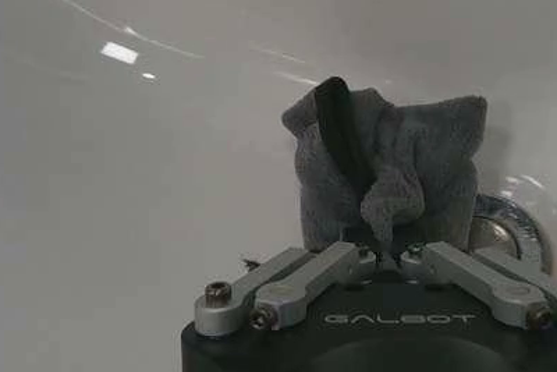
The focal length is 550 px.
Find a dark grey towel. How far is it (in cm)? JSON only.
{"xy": [421, 148], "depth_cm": 21.2}
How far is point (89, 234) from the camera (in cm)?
26.6
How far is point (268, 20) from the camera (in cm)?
26.7
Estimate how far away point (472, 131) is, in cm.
22.0
